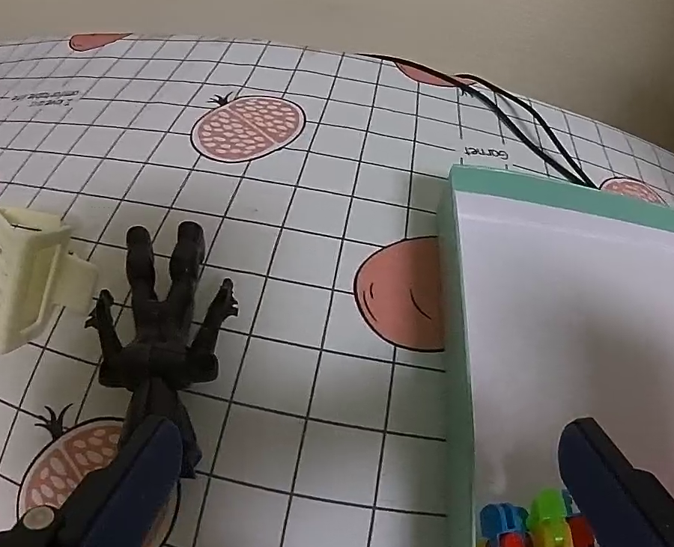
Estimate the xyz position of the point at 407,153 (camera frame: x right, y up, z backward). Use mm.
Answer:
(40, 70, -259)

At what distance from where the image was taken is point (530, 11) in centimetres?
32.7

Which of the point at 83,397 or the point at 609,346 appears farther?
the point at 609,346

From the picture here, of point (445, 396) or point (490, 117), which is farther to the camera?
point (490, 117)

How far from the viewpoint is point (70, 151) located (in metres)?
0.240

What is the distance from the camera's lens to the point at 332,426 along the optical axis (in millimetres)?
162

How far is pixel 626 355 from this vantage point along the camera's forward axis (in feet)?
0.603

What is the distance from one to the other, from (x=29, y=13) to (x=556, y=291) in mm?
589

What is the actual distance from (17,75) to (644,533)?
1.505 ft

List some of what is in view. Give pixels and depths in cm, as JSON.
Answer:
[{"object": "shallow box", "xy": [456, 301], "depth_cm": 17.1}, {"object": "black figurine", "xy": [162, 322], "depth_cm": 15.8}]

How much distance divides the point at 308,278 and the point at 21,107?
265 mm

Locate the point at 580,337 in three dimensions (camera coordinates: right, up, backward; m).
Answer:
(0.111, -0.028, -0.188)

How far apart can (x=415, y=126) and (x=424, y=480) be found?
209 mm

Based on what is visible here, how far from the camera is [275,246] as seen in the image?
0.685 ft

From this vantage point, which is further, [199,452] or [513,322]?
[513,322]

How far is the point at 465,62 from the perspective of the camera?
0.380 metres

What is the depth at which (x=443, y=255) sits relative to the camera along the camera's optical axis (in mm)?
202

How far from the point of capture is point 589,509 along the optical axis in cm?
8.0
